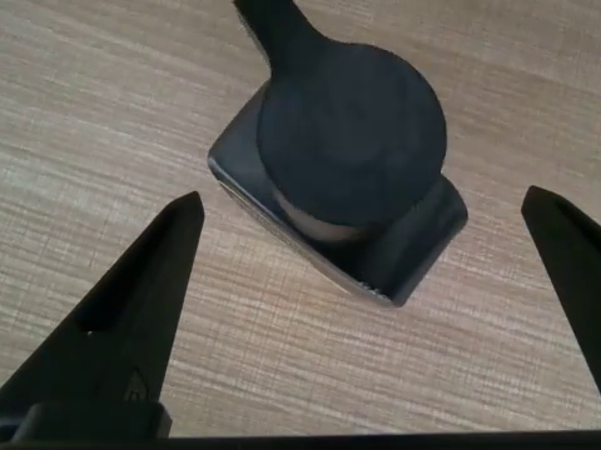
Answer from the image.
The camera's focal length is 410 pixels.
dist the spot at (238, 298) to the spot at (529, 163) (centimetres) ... 16.9
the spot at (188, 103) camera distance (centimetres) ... 22.1
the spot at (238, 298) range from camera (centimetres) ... 20.4
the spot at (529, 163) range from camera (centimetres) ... 21.2
